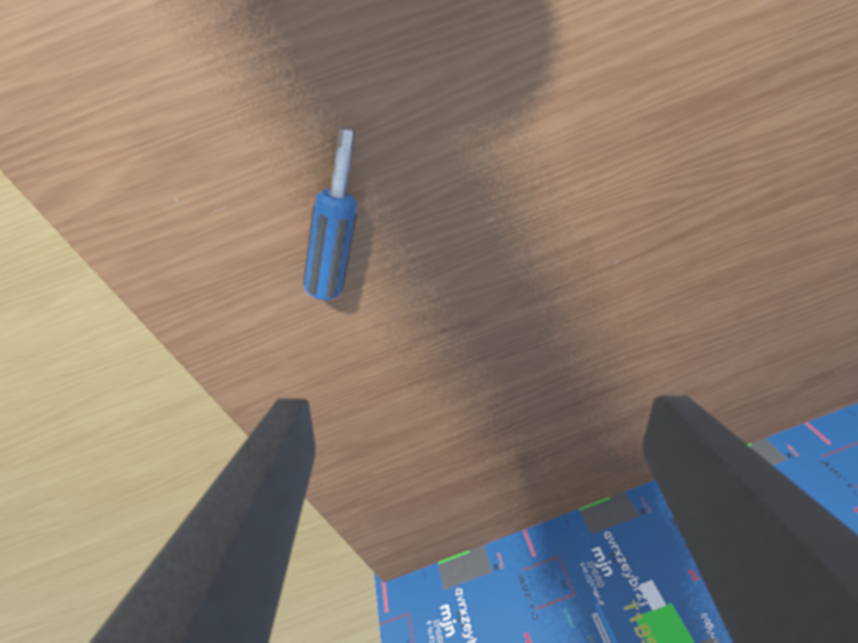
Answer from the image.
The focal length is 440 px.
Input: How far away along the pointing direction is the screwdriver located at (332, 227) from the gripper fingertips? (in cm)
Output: Moving straight along its axis, the tool tip reaches the level of the screwdriver located at (332, 227) after 17.2 centimetres.
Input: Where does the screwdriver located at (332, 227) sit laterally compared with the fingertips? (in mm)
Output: The TCP must translate sideways to align with the screwdriver located at (332, 227), by 66 millimetres to the left.
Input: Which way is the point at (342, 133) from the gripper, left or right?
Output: From the hand's current position, the point at (342, 133) is to the left.
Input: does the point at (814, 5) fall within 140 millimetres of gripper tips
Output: Nope
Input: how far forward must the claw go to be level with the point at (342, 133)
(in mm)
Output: The point at (342, 133) lies ahead of the gripper tips, along the gripper axis, by 175 millimetres.
